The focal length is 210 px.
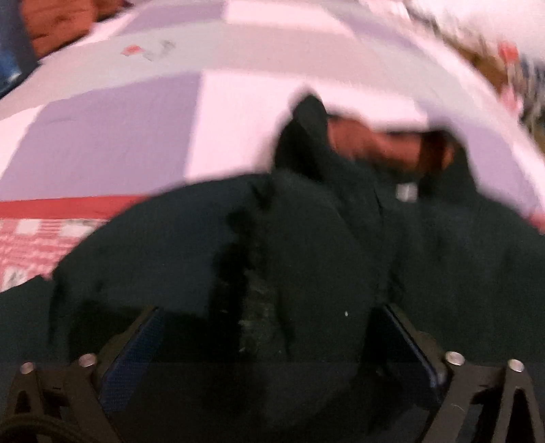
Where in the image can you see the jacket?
(306, 256)

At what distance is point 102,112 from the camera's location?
0.147 meters
